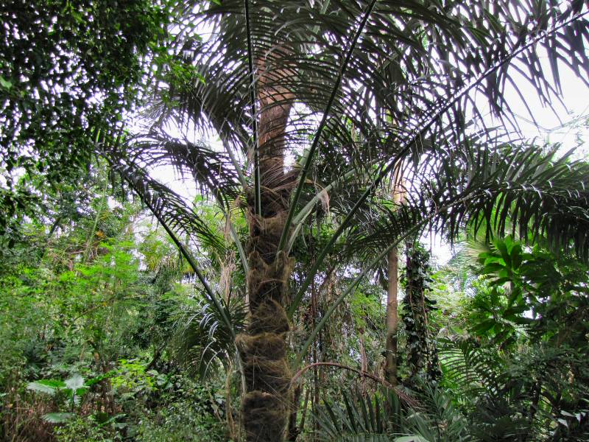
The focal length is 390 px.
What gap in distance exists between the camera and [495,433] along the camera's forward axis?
95.1 inches

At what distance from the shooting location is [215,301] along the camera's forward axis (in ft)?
8.25

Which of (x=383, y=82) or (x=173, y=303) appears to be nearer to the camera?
(x=383, y=82)

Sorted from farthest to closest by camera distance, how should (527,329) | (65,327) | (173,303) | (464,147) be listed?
(173,303) > (65,327) > (527,329) > (464,147)

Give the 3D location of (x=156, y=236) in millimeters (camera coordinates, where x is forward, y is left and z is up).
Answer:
(7277, 2559, -293)

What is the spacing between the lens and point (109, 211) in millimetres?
7711

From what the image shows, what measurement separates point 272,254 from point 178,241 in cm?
62

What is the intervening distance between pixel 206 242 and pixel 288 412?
1476 millimetres

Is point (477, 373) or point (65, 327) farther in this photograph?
point (65, 327)

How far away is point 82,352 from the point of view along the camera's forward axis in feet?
17.7

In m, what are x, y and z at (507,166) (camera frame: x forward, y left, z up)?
(2.61, -1.41, 0.36)

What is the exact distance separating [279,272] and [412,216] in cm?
109

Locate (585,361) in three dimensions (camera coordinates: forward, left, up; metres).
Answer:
(2.46, -1.83, -0.88)

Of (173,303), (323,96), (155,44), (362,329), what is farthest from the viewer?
(173,303)

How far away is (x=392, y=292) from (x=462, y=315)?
5.30 feet

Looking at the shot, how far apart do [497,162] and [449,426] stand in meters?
1.81

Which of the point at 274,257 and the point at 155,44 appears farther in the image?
the point at 274,257

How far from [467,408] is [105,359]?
4765 mm

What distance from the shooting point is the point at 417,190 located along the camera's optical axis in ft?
9.88

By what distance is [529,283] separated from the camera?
3367mm

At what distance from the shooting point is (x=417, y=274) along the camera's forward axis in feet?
14.6

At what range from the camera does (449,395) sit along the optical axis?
3.09 metres

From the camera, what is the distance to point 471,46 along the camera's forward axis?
2055 mm
